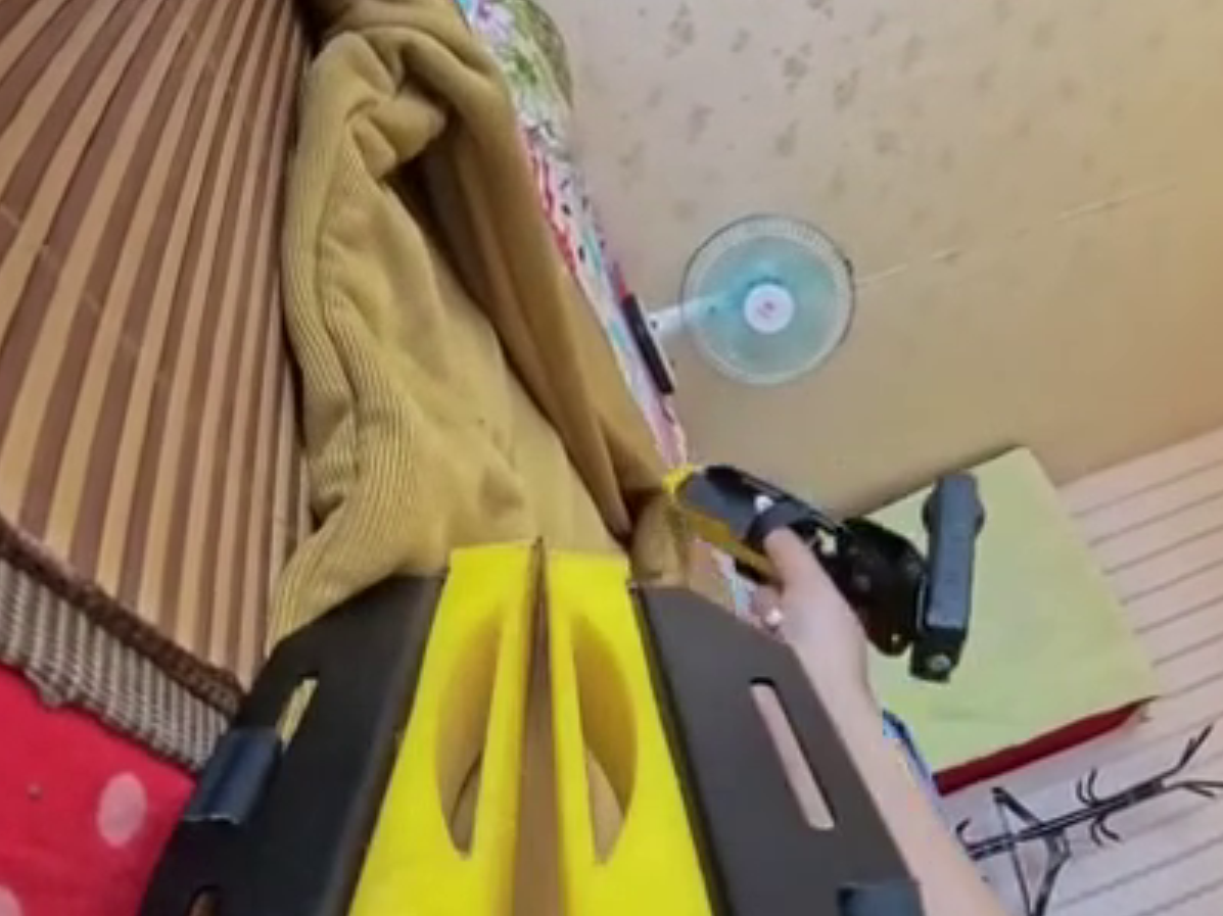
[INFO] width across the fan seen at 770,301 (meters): 0.389
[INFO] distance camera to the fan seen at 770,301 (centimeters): 186.7
